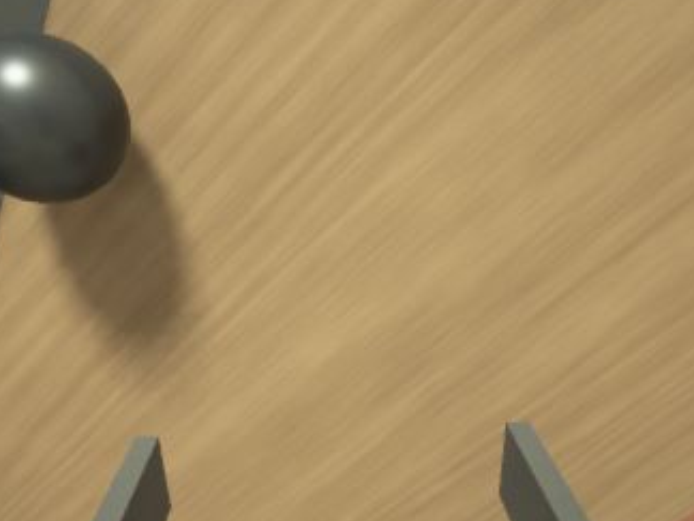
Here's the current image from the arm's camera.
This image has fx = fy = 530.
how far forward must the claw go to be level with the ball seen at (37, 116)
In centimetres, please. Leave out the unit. 1.1
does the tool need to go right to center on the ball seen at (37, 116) no
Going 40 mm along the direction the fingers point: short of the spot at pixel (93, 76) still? no
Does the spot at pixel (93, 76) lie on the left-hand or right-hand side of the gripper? left
